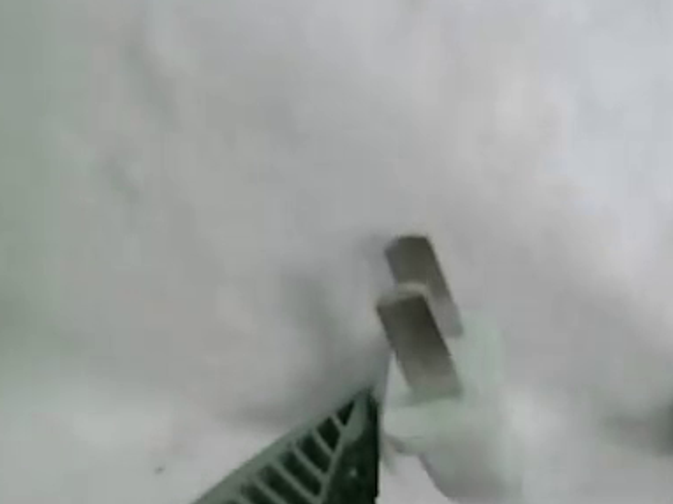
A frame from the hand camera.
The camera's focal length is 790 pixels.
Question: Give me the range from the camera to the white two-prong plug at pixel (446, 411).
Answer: Its depth is about 10.5 cm.

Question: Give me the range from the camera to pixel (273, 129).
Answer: Its depth is about 10.5 cm.

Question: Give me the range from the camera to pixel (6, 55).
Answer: Its depth is about 10.5 cm.

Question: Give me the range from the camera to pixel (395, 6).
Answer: Its depth is about 9.6 cm.

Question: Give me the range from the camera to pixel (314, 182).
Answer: Its depth is about 10.8 cm.

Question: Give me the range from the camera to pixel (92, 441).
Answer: Its depth is about 13.0 cm.

